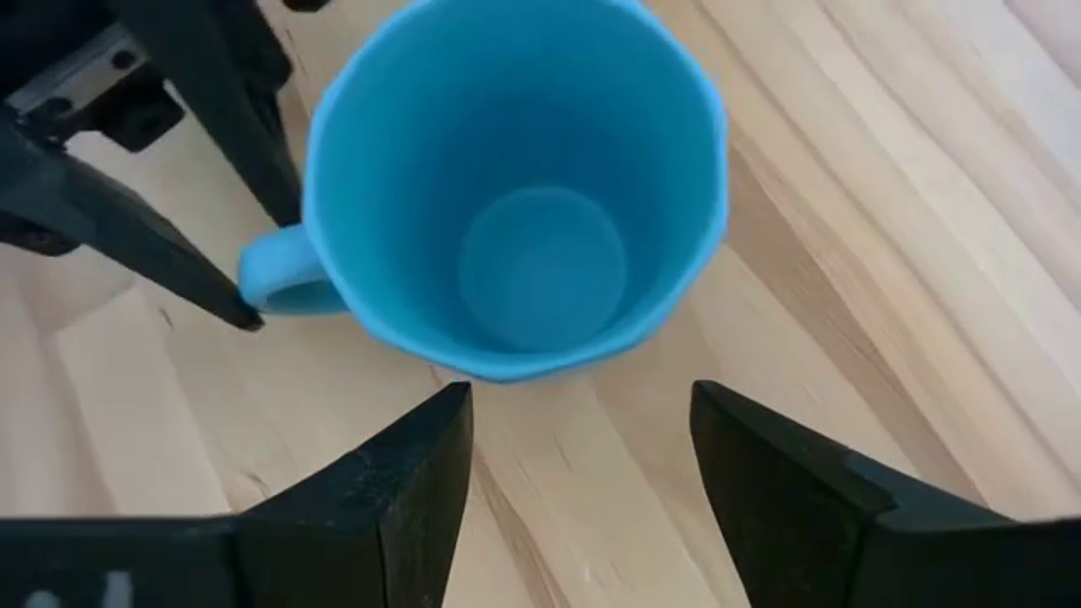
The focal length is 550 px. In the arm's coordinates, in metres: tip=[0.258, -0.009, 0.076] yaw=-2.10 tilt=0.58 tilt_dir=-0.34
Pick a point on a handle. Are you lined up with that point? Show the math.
Handle: pixel (287, 287)
Going straight down, the gripper lands at: (597, 410)
Error right in the image ~ -0.075 m
Error up in the image ~ 0.028 m
Image right, in the arm's axes = (cos(yaw), sin(yaw)) = (cos(-2.10), sin(-2.10)) = (-0.505, -0.863)
Image up, in the arm's axes = (-sin(yaw), cos(yaw)) = (0.863, -0.505)
Move = error right * image right + error up * image up = -0.075 * (-0.505, -0.863) + 0.028 * (0.863, -0.505) = (0.062, 0.051) m
Target = tip + move = (0.258, -0.009) + (0.062, 0.051) = (0.320, 0.042) m
Length of the move = sqrt(0.062**2 + 0.051**2) = 0.080 m
Lined up (within 0.02 m)? 0.080 >= 0.02, so no
